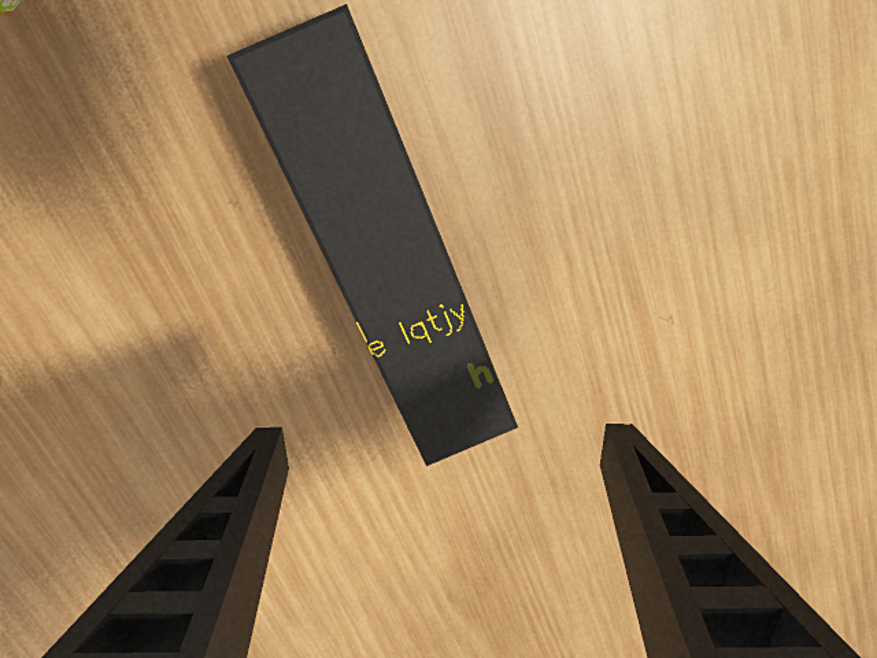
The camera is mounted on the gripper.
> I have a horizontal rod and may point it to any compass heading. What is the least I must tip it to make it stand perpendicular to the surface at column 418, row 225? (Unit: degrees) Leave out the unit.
90
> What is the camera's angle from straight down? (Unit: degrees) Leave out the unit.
24
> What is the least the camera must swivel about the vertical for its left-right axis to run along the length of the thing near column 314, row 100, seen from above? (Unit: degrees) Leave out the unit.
68
